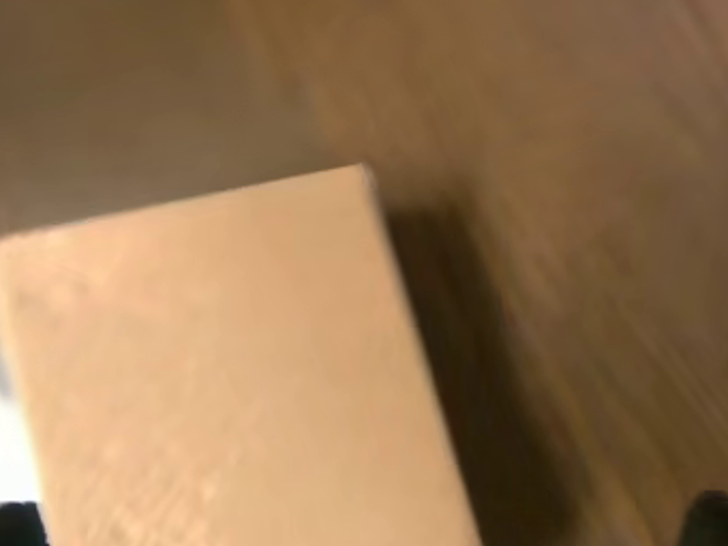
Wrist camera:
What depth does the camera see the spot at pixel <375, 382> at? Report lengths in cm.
It's roughly 25.0 cm from the lens.
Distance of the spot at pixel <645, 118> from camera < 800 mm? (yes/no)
yes
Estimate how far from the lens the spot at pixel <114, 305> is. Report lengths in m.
Roughly 0.238 m.
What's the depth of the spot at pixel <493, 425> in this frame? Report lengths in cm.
35.0 cm or so.
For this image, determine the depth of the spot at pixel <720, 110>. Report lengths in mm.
The camera is 387 mm from the spot at pixel <720, 110>.
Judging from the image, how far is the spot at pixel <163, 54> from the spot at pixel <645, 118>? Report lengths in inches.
About 10.4 in.
